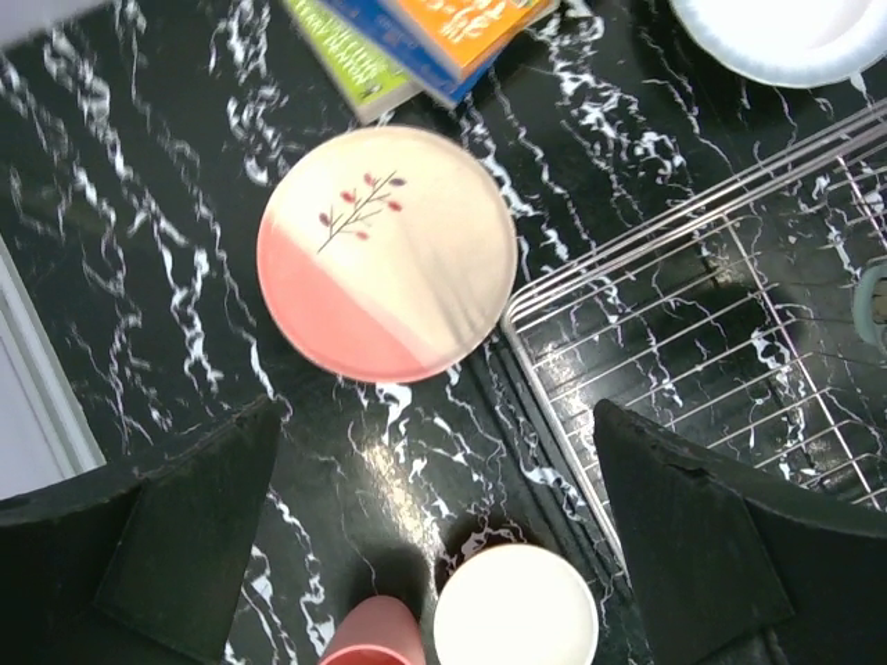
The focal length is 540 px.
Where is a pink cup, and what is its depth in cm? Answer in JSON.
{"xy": [377, 633], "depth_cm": 34.9}
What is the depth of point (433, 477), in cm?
44.1
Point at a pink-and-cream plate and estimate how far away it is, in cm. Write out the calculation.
Position in the image: (385, 250)
Edge pixels: (258, 254), (516, 254)
Size in the image = 516 - 258 = 258 px
Real size ~ 20.9 cm
Distance from the camera = focal length * real size / size in the image = 540 * 20.9 / 258 = 43.7 cm
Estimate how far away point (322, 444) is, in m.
0.44
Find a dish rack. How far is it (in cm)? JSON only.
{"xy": [707, 319], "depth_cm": 44.4}
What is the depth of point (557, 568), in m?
0.39
